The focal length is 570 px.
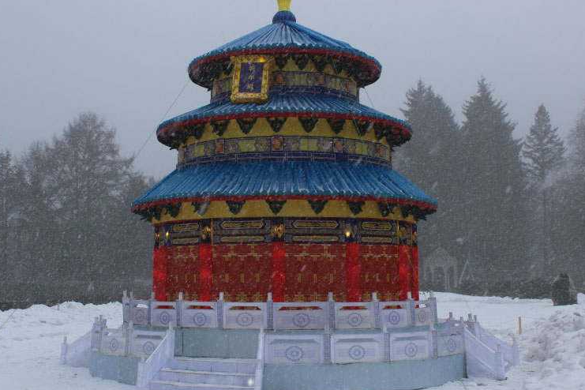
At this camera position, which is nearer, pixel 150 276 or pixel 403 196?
pixel 403 196

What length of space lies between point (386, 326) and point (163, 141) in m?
10.6

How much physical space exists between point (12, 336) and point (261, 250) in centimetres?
1410

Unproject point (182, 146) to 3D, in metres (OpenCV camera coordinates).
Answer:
(-3.70, -1.63, 19.30)

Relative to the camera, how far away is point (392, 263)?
1741 cm

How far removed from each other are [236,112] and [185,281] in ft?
17.5

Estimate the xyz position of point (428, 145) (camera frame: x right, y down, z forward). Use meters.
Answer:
(14.15, -5.13, 60.50)

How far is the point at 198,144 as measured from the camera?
18.4 m

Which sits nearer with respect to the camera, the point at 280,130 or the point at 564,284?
the point at 280,130

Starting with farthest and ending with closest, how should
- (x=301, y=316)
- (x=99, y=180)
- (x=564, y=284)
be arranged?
(x=99, y=180), (x=564, y=284), (x=301, y=316)

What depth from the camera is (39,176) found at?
1949 inches

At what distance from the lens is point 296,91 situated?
18.5 m

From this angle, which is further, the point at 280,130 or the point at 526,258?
the point at 526,258

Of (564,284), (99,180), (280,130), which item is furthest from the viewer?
(99,180)

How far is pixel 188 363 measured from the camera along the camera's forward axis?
13670 mm

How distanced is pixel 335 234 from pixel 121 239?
1407 inches

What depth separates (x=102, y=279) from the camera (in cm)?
4803

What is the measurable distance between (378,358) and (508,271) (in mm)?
46586

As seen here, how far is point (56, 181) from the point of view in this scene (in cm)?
4847

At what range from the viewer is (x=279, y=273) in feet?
52.7

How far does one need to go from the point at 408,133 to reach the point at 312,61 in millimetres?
3967

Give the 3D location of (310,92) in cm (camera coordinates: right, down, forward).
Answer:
(58, -328, 1859)

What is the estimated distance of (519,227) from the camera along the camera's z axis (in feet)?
184
